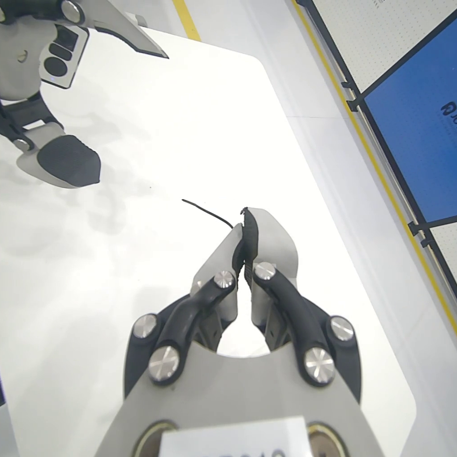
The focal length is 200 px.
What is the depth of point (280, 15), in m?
2.031
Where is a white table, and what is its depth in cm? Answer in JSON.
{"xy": [316, 251], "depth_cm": 45.4}
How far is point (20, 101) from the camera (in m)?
0.141
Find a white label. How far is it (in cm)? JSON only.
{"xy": [236, 448], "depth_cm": 4.4}
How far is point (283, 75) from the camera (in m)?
1.787
